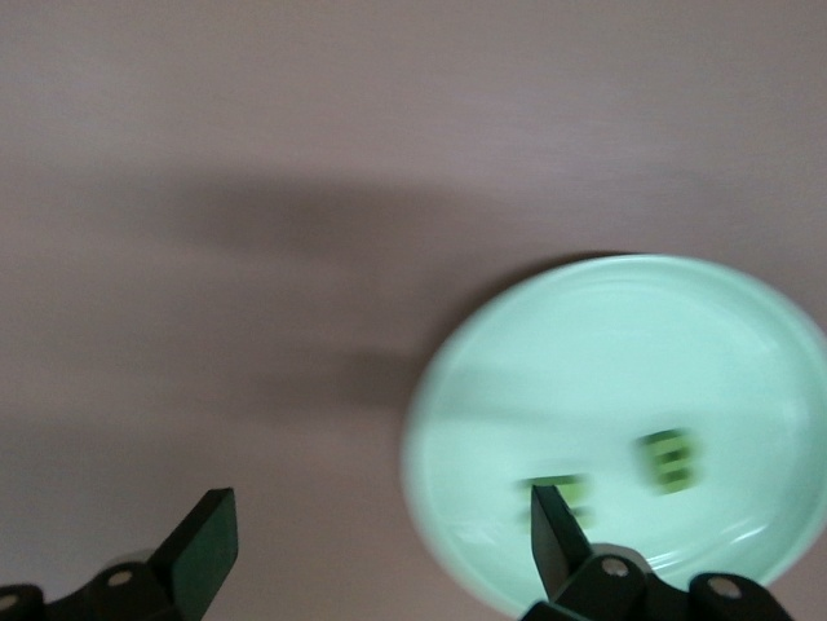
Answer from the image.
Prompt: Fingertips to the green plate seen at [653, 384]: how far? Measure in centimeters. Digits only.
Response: 15.3

